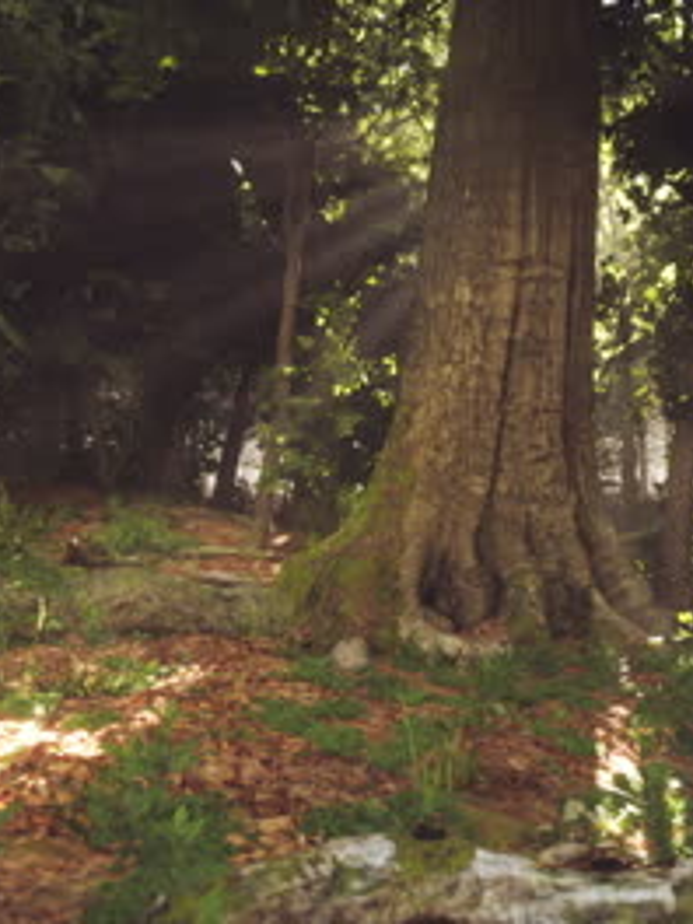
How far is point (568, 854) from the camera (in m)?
3.297
